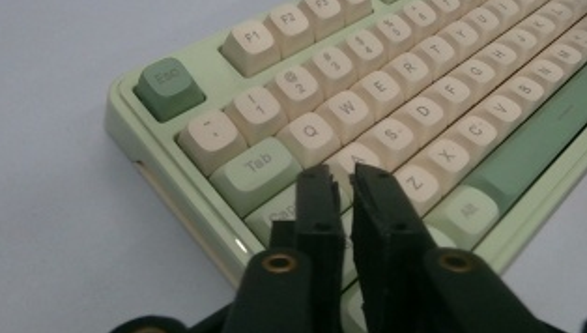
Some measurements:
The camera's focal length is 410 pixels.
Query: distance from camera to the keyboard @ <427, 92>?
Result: Approx. 16.5 cm
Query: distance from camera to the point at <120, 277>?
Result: Approx. 14.0 cm
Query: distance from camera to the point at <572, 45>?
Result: Approx. 19.3 cm
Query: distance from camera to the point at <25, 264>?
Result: Approx. 13.9 cm
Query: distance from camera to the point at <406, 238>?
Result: Approx. 7.0 cm
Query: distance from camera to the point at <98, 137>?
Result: Approx. 17.3 cm
